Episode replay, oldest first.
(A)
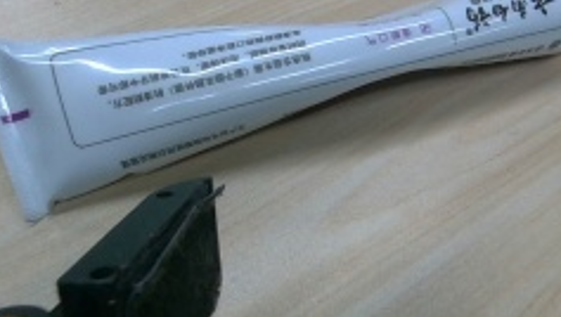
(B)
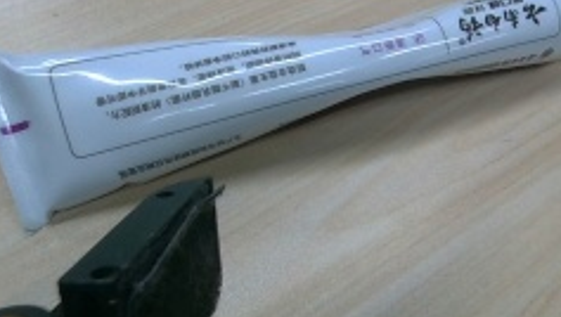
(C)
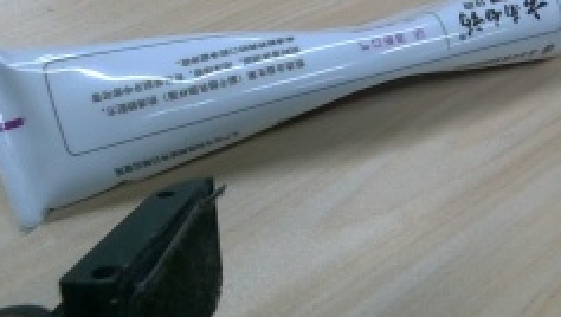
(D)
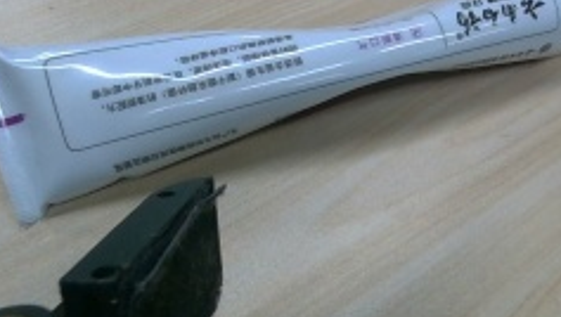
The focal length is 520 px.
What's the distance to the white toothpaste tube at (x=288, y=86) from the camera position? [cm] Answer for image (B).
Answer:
The camera's distance to the white toothpaste tube at (x=288, y=86) comes out to 14.4 cm.
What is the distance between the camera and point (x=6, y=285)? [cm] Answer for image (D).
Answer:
The range from the camera to point (x=6, y=285) is 13.2 cm.
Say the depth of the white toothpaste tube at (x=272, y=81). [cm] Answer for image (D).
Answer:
Seen from the camera, the white toothpaste tube at (x=272, y=81) lies at a depth of 14.3 cm.
